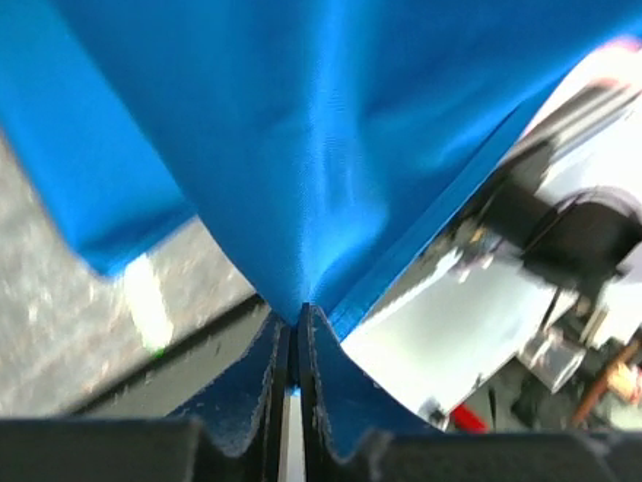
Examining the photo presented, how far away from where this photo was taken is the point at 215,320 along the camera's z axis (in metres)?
0.40

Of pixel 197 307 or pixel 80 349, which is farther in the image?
pixel 197 307

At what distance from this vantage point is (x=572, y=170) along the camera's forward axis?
2.386ft

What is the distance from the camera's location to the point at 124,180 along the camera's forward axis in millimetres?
276

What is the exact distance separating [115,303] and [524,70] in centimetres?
24.5

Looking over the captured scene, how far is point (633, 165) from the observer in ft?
2.59

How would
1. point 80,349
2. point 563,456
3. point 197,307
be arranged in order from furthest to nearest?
point 197,307 > point 80,349 > point 563,456

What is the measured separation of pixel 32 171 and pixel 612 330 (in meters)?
1.56

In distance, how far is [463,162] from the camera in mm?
204

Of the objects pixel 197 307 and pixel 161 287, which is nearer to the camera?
pixel 161 287

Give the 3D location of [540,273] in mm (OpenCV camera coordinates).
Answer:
(199, 30, 526)

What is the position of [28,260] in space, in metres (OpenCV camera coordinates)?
(-0.142, 0.010, 0.270)

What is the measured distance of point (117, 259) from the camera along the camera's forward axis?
0.30 m

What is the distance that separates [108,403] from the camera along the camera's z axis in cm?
37.3

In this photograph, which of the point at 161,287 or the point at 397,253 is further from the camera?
the point at 161,287

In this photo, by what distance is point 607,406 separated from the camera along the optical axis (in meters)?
3.76

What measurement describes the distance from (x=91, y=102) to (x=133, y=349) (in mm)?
177

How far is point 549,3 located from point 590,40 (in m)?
0.02

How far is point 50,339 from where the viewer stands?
12.13 inches

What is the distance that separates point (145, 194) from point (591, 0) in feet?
0.70

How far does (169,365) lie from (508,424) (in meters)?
3.68

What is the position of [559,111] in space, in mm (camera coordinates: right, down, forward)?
(245, -133, 595)

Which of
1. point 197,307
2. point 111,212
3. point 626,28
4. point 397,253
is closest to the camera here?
point 397,253
